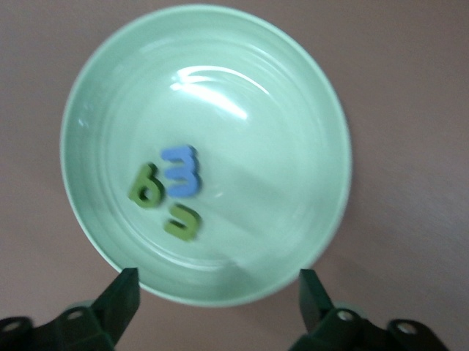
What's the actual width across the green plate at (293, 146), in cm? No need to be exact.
approximately 20 cm
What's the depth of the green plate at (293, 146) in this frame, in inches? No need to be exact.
approximately 8 in
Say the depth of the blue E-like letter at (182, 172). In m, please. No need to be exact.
approximately 0.21 m
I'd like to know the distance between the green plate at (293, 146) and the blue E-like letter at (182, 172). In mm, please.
approximately 82 mm
